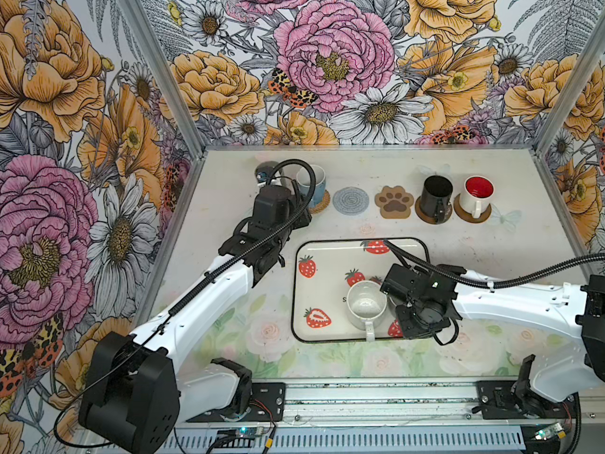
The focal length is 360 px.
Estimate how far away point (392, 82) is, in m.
1.097
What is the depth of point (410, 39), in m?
0.998
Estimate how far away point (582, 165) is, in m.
1.071
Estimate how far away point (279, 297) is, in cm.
90.1
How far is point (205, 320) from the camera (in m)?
0.491
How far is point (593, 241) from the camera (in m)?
1.018
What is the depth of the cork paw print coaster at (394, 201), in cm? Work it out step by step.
Opposite edges: (374, 201), (413, 201)
Real size ≈ 12.0 cm
Apparent size = 413 − 374 = 39 px
Depth = focal length × real size / apparent size = 360 × 12.0 / 39 = 110.8 cm
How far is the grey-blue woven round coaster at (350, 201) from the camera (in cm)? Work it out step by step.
Opposite edges: (331, 201), (369, 201)
Real size ≈ 11.4 cm
Apparent size = 369 − 331 = 38 px
Depth = focal length × real size / apparent size = 360 × 11.4 / 38 = 108.0 cm
